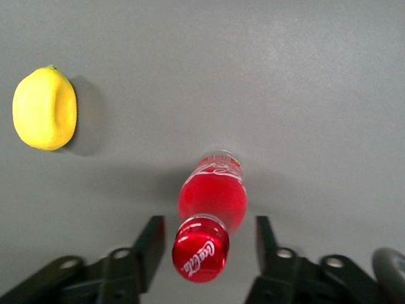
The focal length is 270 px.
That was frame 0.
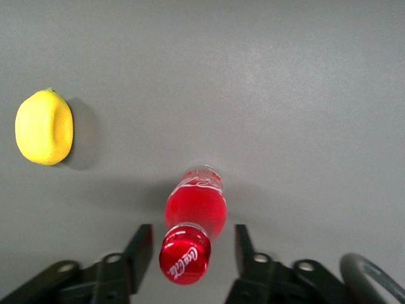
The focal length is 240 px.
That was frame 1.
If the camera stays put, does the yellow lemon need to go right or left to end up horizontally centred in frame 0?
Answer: Right
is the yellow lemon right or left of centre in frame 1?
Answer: Left
